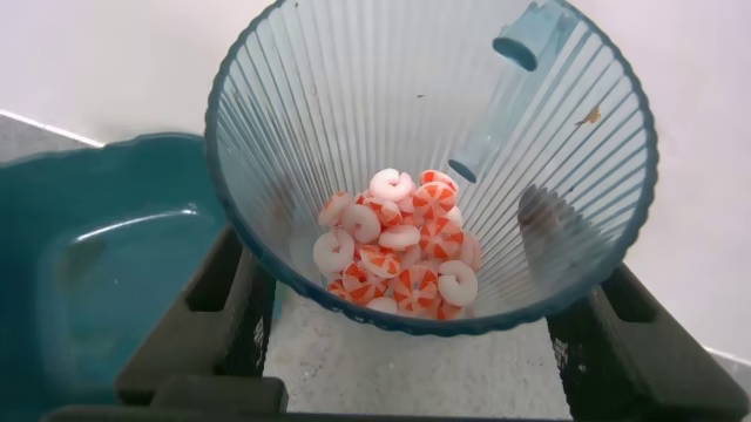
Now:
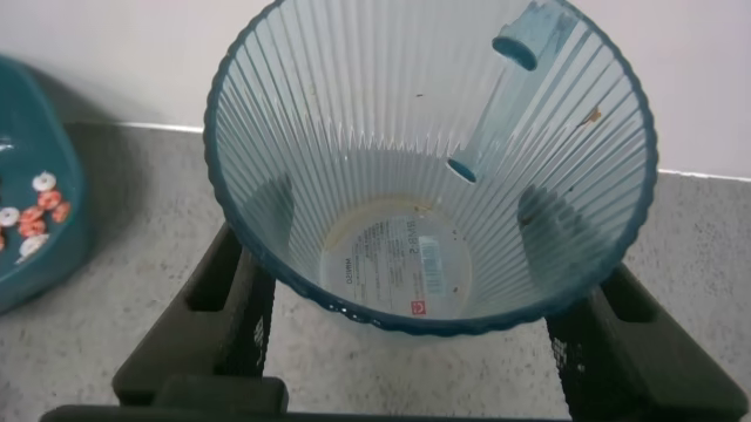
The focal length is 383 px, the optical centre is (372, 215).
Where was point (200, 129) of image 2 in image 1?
hidden
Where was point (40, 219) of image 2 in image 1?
hidden
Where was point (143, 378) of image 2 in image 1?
on the gripper
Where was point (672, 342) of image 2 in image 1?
on the gripper
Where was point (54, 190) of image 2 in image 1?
hidden
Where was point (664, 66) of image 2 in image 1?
out of view
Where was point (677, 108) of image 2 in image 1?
out of view
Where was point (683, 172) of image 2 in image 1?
out of view
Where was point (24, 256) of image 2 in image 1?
hidden
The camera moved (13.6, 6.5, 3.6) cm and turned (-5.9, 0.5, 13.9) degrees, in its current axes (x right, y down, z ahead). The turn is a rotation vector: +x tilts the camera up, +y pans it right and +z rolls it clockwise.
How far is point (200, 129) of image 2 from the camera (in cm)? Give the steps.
Match in image 1: hidden, so can't triangulate
Depth ≈ 37.3 cm
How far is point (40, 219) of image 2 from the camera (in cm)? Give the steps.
Match in image 1: hidden, so can't triangulate
Depth ≈ 31.2 cm
